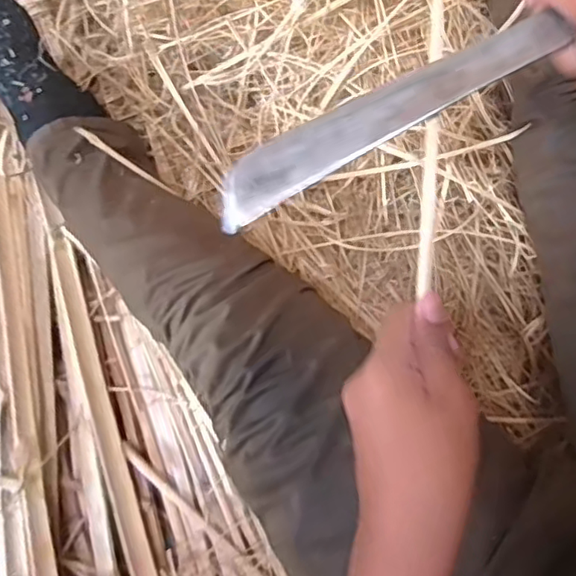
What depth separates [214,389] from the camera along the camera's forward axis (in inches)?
20.81

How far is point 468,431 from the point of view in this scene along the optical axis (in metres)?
0.320

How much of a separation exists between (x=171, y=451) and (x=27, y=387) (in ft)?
0.568

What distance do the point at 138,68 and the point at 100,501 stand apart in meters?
0.482

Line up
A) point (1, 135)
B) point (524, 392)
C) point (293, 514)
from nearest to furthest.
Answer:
point (293, 514), point (524, 392), point (1, 135)

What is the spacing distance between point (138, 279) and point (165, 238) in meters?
0.044

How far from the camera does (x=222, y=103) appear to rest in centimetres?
73.7

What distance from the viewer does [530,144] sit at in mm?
505

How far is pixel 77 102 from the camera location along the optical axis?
29.30 inches

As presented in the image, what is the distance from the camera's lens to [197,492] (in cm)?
77.1

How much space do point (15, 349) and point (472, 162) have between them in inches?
21.69

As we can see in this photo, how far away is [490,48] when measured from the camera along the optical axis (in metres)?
0.351

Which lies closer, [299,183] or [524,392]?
[299,183]

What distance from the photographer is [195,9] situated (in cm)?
71.2

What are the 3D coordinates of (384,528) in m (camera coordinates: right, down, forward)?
(0.053, 0.113, 0.324)

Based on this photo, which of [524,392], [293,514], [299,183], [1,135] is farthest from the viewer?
[1,135]

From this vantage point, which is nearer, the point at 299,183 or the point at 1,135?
the point at 299,183

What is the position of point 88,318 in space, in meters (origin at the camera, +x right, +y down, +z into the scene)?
(-0.224, 0.019, 0.796)

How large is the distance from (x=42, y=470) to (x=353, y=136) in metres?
0.559

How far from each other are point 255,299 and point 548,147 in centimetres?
29.5

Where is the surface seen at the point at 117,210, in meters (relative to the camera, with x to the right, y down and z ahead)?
(-0.164, -0.090, 0.641)

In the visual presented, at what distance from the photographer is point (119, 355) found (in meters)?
0.798
